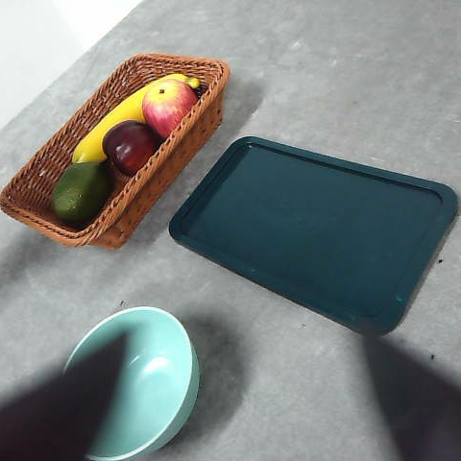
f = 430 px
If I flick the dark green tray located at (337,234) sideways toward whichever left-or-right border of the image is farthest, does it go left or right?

Left

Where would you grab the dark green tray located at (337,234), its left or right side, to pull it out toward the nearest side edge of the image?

Right

